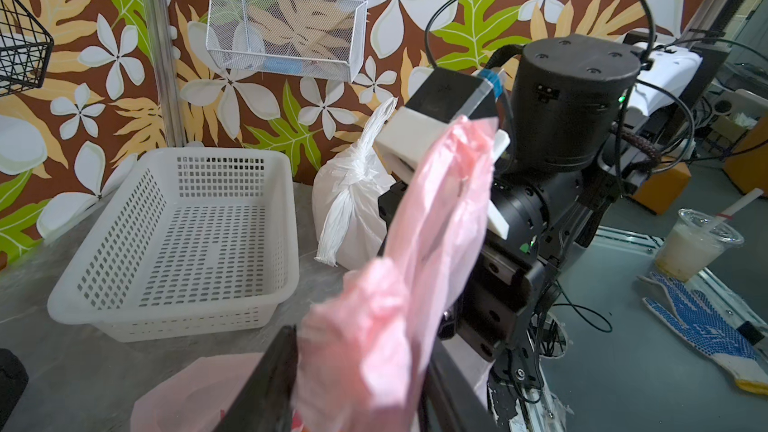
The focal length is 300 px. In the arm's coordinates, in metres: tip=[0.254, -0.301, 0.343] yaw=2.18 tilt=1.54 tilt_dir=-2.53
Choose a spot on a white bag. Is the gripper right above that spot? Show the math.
White bag: pixel (353, 178)
Going straight down, the gripper lands at: (353, 343)
Gap right in the image ≈ 0.022 m
Gap up in the image ≈ 0.390 m
Image right, in the arm's axes = (cos(yaw), sin(yaw)) = (cos(2.18), sin(2.18)) = (-0.572, 0.820)
Image up, in the arm's axes = (-sin(yaw), cos(yaw)) = (-0.820, -0.572)
Move = gap right × image right + gap up × image up = 0.022 × (-0.572, 0.820) + 0.390 × (-0.820, -0.572) = (-0.332, -0.205) m
Goal = tip + move = (0.254, -0.301) + (-0.332, -0.205) = (-0.078, -0.506) m
Distance to move = √((-0.332)² + (-0.205)²) = 0.390 m
Lined up (within 0.02 m)? 0.390 ≥ 0.02, so no
